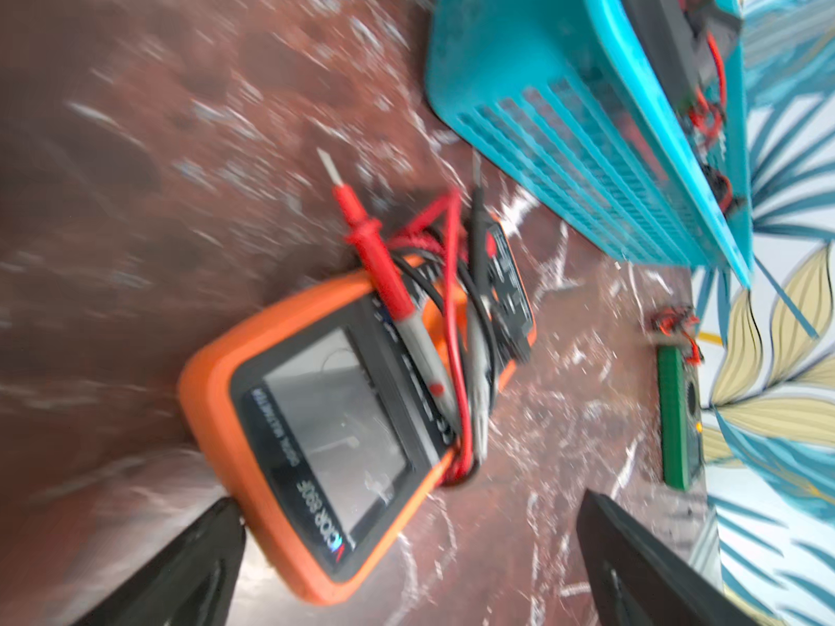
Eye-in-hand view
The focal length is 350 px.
Aligning with the orange multimeter. Lateral correction? Vertical correction? -> Shift it 2.6 centimeters to the left and 1.0 centimeters up.
How far past the fingertips, in the pointing direction, is the orange multimeter? -> 1.6 centimeters in the pointing direction.
